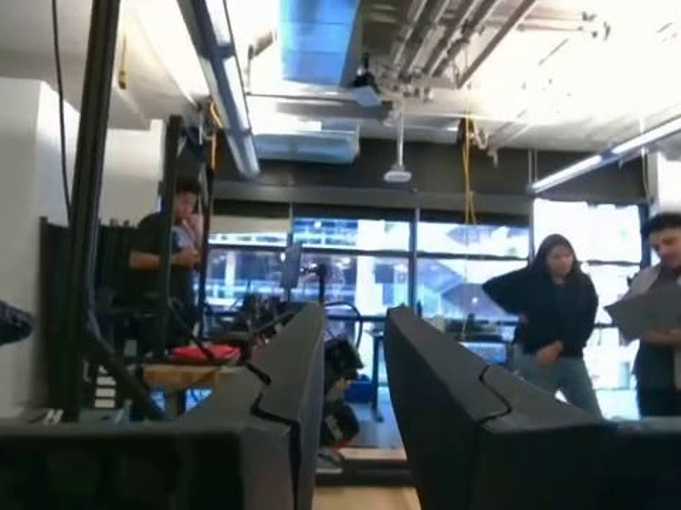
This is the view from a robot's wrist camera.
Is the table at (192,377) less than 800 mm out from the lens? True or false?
false
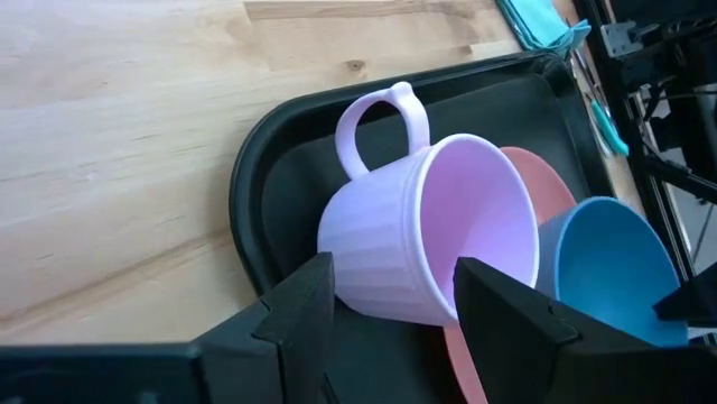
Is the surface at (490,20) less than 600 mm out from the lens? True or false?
true
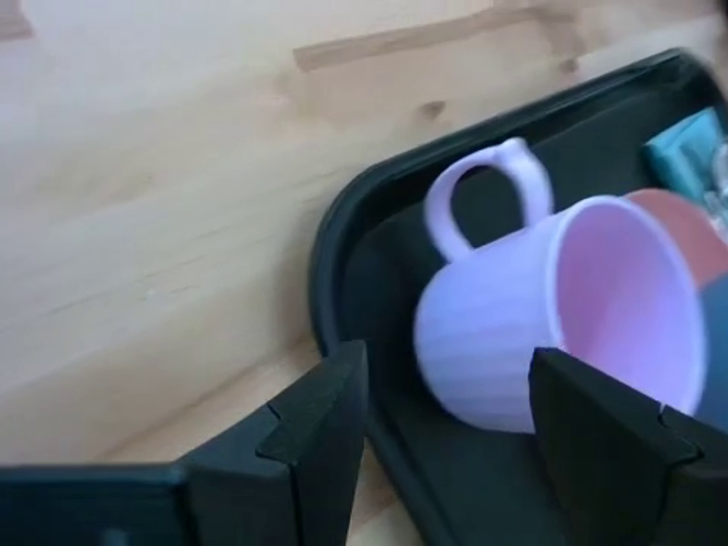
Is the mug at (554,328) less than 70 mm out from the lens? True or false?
false
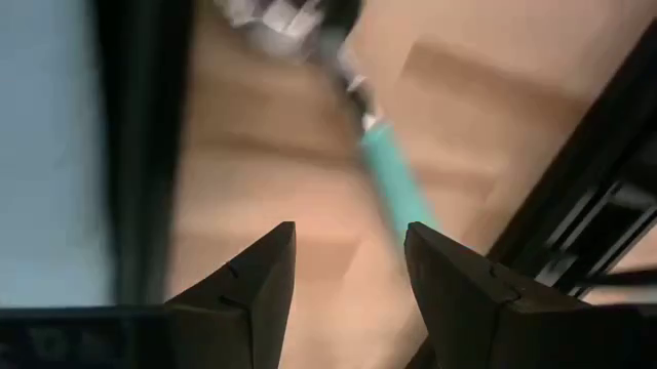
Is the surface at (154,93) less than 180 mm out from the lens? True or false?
true
